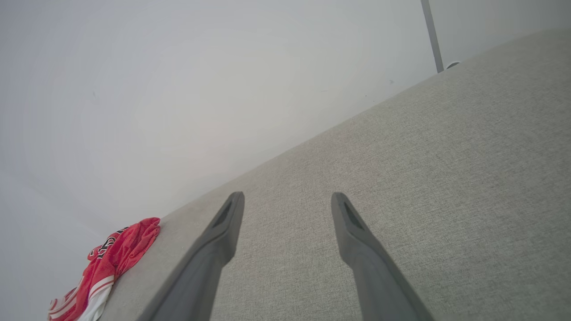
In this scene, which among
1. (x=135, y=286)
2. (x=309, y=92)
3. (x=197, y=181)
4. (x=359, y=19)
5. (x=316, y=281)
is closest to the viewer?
(x=316, y=281)

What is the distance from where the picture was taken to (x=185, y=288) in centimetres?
6.0

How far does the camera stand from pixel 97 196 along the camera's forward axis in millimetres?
786

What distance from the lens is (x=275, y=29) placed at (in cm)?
47.0

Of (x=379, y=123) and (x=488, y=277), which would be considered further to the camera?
(x=379, y=123)

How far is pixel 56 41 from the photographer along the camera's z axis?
0.491 metres

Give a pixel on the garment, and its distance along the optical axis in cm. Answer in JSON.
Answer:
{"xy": [111, 259], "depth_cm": 44.5}

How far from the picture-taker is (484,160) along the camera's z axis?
0.190 meters

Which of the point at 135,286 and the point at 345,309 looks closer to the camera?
the point at 345,309

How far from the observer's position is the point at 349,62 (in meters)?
0.503

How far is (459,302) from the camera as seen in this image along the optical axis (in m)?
0.136

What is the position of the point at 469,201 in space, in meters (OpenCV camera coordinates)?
(0.148, 0.019, 0.172)

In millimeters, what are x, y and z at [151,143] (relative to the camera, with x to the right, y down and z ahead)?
(-402, -101, 647)

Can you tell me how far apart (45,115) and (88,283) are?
1.768 ft

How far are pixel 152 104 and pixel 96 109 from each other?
6.69 inches

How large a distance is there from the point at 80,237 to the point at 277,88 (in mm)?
1031

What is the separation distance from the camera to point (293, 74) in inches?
20.55

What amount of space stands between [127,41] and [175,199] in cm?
48.7
